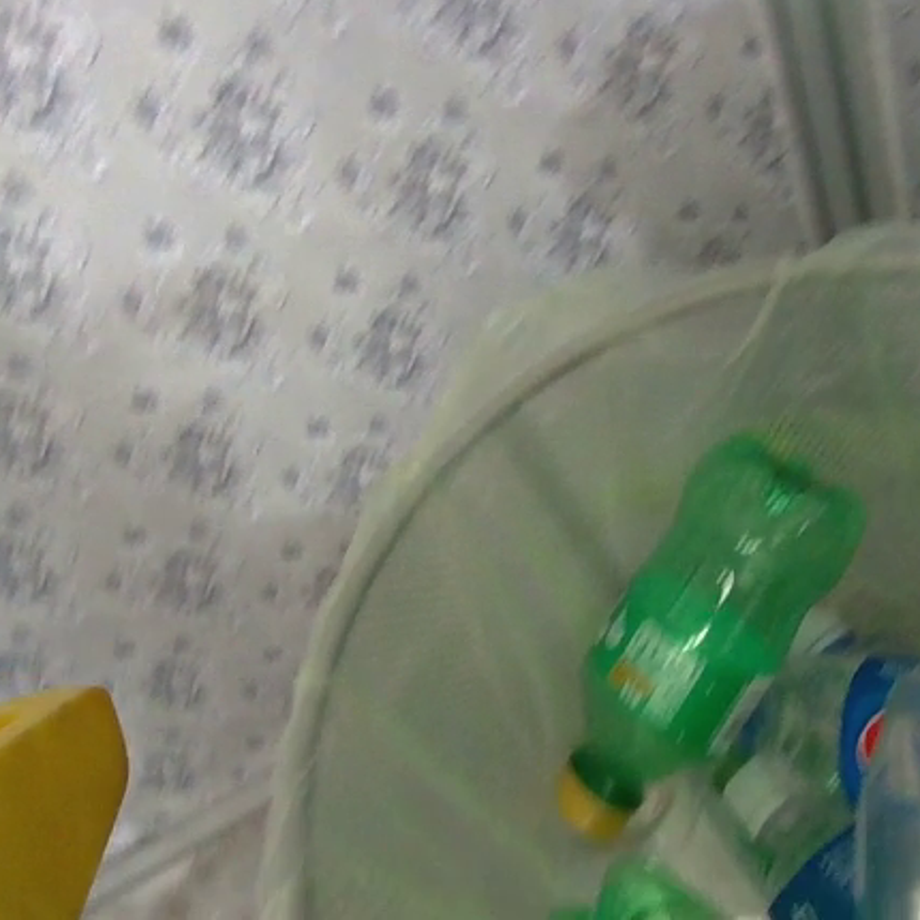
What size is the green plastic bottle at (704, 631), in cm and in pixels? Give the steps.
Physical size ≈ 16.2 cm
Endpoints: (588, 834), (802, 463)
Apparent size = √((802 − 588)² + (834 − 463)²) = 428 px
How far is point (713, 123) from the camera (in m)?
0.425
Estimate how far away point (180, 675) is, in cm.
51.5
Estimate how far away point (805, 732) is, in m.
0.315
